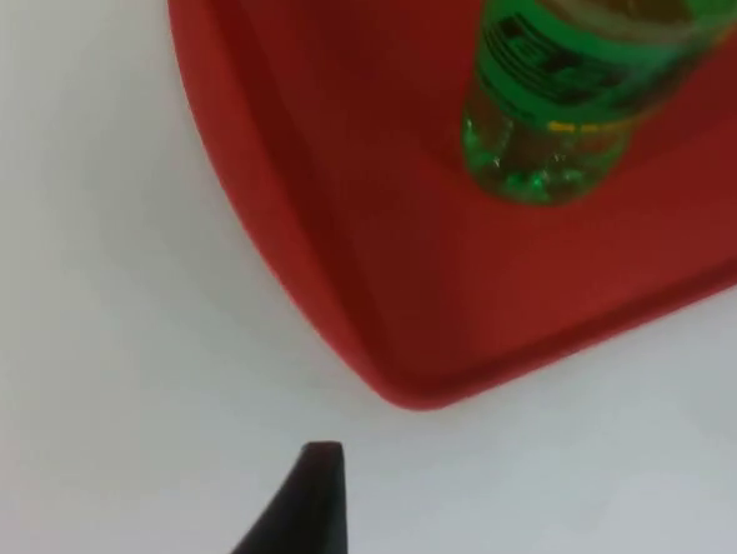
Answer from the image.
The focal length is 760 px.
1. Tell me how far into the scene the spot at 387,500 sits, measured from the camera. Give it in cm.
30.7 cm
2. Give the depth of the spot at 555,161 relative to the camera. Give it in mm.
256 mm
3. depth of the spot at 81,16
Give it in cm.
34.1 cm
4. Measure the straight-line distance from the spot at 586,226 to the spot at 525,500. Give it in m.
0.112 m
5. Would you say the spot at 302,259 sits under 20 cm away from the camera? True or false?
false
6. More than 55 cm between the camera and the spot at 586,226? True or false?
false
